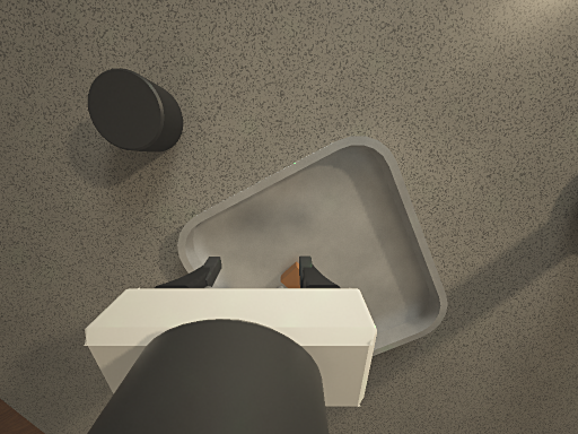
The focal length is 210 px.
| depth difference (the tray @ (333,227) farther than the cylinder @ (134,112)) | 4.9 cm |
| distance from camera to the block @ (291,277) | 19.4 cm |
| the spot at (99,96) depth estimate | 14.1 cm |
